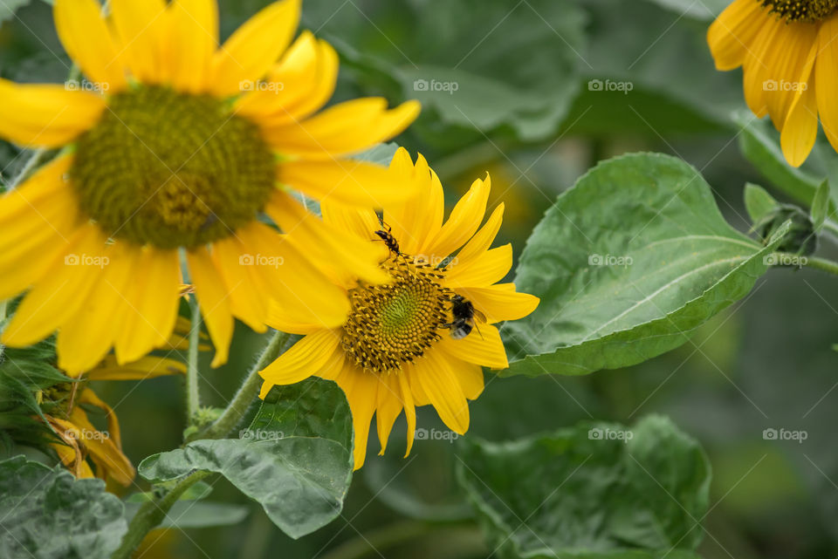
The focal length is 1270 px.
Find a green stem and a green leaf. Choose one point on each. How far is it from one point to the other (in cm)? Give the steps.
Green stem: pixel (193, 363), depth ≈ 40.4 cm
Green leaf: pixel (628, 269), depth ≈ 43.5 cm
Difference across the image ≈ 14.6 cm
Depth difference = 43.5 - 40.4 = 3.1 cm
Total distance = √(difference across the image² + depth difference²) = √(14.6² + 3.1²) = 14.9 cm
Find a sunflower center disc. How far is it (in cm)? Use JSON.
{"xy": [171, 168], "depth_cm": 33.3}
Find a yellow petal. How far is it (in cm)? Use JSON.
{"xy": [342, 129], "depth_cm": 32.9}
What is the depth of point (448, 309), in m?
0.405
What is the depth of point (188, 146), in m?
0.332
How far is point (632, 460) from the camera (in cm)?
52.1
